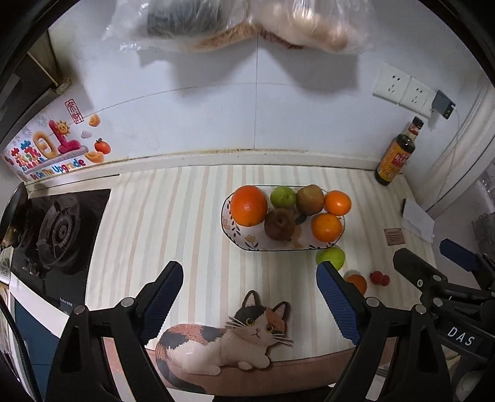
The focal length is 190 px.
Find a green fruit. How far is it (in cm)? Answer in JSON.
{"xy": [282, 197], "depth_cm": 38.5}
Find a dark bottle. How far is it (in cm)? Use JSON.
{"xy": [401, 148], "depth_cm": 36.4}
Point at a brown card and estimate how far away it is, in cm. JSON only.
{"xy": [394, 236], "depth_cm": 40.2}
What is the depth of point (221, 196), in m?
0.46
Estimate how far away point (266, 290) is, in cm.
35.0
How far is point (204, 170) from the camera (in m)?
0.50
